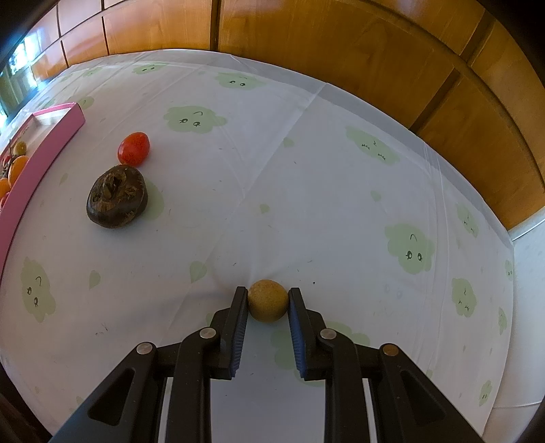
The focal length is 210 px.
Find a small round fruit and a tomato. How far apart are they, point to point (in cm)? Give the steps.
Small round fruit: at (267, 297), depth ≈ 10.8 cm
Tomato: at (133, 150), depth ≈ 12.8 cm
Gap across the image ≈ 14.5 cm
Depth gap = 12.8 − 10.8 = 2.0 cm
Distance = √(gap across the image² + depth gap²) = √(14.5² + 2.0²) = 14.6 cm
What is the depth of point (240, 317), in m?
0.091
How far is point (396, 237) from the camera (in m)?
0.156
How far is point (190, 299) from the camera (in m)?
0.114
